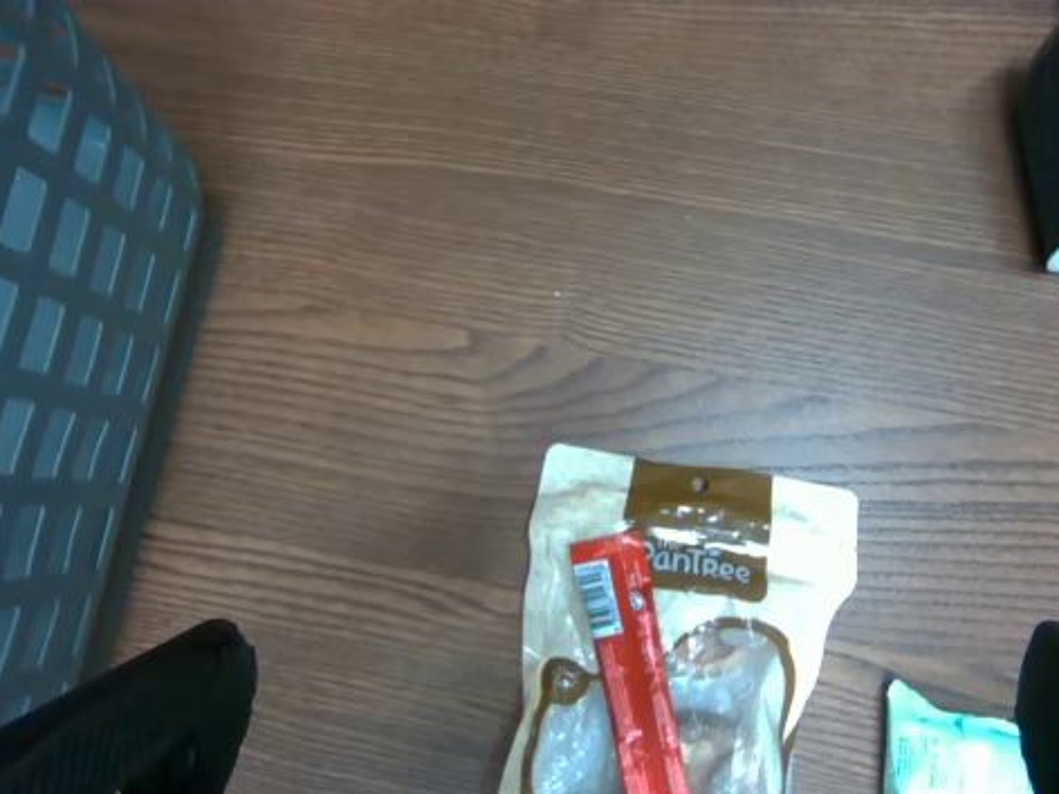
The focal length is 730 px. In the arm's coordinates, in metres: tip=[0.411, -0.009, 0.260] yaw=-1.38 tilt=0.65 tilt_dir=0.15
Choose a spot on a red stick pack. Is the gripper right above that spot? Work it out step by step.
Red stick pack: at (611, 561)
Going straight down, the gripper lands at: (607, 585)
Error right in the image ≈ 0.001 m
Error up in the image ≈ 0.010 m
Image right, in the arm's axes = (cos(yaw), sin(yaw)) = (cos(-1.38), sin(-1.38)) = (0.190, -0.982)
Image up, in the arm's axes = (-sin(yaw), cos(yaw)) = (0.982, 0.190)
Move = error right × image right + error up × image up = 0.001 × (0.190, -0.982) + 0.010 × (0.982, 0.190) = (0.010, 0.001) m
Goal = tip + move = (0.411, -0.009) + (0.010, 0.001) = (0.421, -0.008) m
Distance to move = √(0.010² + 0.001²) = 0.010 m
Lined up (within 0.02 m)? 0.010 < 0.02, so yes
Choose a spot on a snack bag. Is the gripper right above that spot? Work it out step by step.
Snack bag: at (750, 534)
Going straight down, the gripper lands at: (607, 585)
Error right in the image ≈ 0.067 m
Error up in the image ≈ 0.023 m
Image right, in the arm's axes = (cos(yaw), sin(yaw)) = (cos(-1.38), sin(-1.38)) = (0.190, -0.982)
Image up, in the arm's axes = (-sin(yaw), cos(yaw)) = (0.982, 0.190)
Move = error right × image right + error up × image up = 0.067 × (0.190, -0.982) + 0.023 × (0.982, 0.190) = (0.035, -0.061) m
Goal = tip + move = (0.411, -0.009) + (0.035, -0.061) = (0.446, -0.070) m
Distance to move = √(0.035² + (-0.061)²) = 0.070 m
Lined up (within 0.02 m)? 0.070 ≥ 0.02, so no
